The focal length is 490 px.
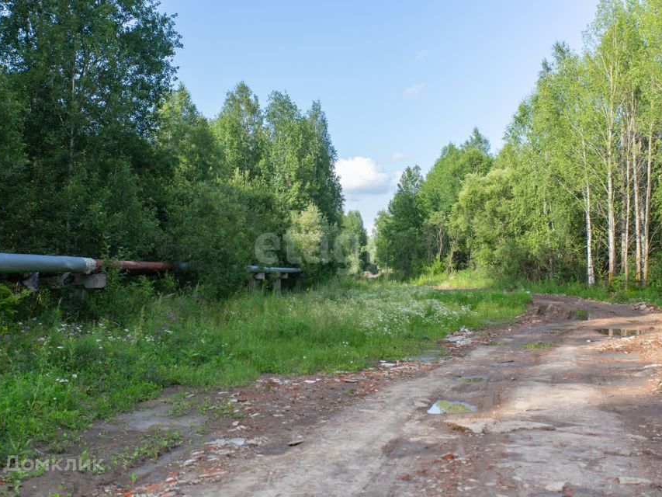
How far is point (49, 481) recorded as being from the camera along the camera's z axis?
154 inches

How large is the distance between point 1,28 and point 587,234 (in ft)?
99.2

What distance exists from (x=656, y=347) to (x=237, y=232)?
1310 cm

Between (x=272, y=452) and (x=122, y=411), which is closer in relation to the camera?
(x=272, y=452)

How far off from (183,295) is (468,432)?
1089 cm

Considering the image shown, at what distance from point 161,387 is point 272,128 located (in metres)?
45.7

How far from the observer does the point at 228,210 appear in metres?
18.5

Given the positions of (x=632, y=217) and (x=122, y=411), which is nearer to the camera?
(x=122, y=411)

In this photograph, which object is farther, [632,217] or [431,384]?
[632,217]

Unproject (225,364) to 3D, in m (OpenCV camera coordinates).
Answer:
(-1.78, 1.96, 8.23)

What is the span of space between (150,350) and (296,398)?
288cm

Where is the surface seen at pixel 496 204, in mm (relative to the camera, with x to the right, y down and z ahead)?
(14321, -3808, 43063)

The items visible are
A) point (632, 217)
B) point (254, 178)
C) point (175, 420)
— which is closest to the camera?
point (175, 420)

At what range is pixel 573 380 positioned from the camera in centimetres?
759

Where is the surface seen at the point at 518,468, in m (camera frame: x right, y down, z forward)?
(1.48, 1.74, 3.93)

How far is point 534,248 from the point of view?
3487cm

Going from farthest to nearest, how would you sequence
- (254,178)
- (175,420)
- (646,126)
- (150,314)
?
(254,178), (646,126), (150,314), (175,420)

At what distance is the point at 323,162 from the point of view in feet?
164

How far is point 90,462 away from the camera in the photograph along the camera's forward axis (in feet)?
14.0

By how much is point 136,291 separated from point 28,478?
7.99 metres

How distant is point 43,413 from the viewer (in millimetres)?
5122

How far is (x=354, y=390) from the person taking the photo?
7315 mm

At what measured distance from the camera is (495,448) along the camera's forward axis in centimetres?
445
